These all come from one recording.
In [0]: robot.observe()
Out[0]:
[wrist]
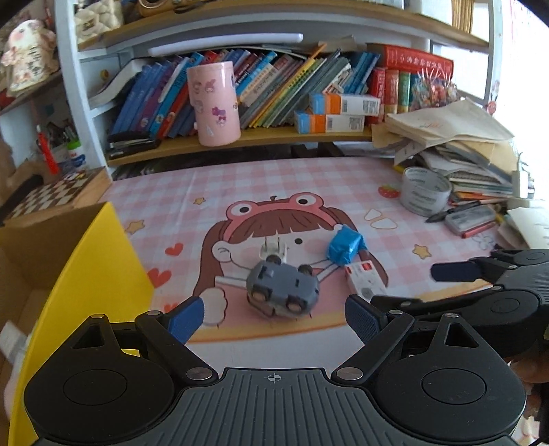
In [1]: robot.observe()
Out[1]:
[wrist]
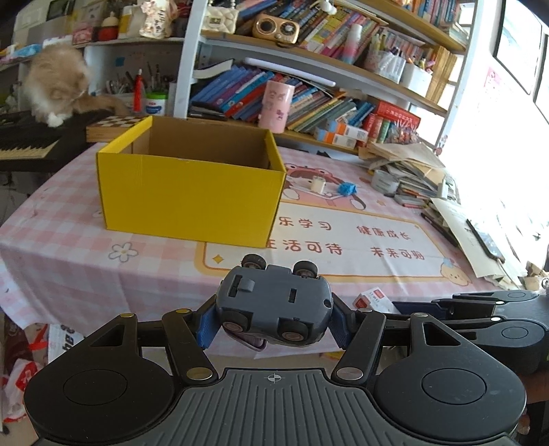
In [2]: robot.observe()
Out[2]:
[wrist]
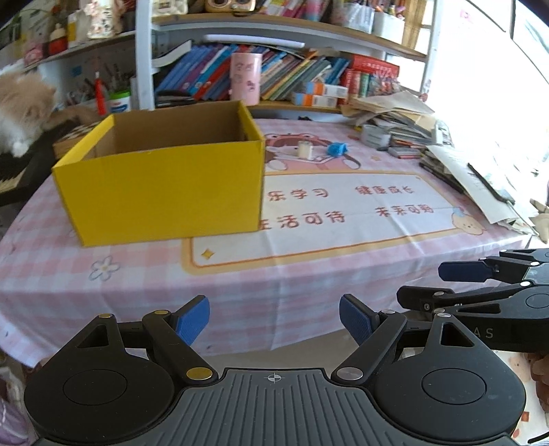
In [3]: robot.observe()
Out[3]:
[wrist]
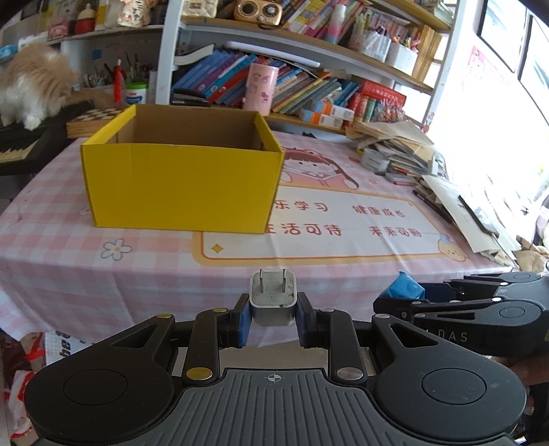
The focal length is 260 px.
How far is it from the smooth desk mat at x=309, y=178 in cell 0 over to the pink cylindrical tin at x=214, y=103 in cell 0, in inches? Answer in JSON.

{"answer_in": 8.6}

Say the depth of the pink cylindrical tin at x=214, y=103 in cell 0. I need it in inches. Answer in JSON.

{"answer_in": 16.0}

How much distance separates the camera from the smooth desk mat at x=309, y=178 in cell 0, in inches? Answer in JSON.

{"answer_in": 16.7}

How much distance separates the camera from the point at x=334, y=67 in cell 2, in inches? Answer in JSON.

{"answer_in": 28.3}

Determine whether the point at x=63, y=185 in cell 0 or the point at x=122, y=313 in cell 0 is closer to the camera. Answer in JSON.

{"answer": "point at x=122, y=313 in cell 0"}

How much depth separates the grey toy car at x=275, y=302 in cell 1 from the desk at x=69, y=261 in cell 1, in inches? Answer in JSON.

{"answer_in": 5.1}

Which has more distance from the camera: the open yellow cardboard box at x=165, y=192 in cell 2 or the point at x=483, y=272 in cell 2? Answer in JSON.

{"answer": "open yellow cardboard box at x=165, y=192 in cell 2"}

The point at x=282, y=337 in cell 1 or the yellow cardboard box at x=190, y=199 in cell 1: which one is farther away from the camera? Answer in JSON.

{"answer": "yellow cardboard box at x=190, y=199 in cell 1"}

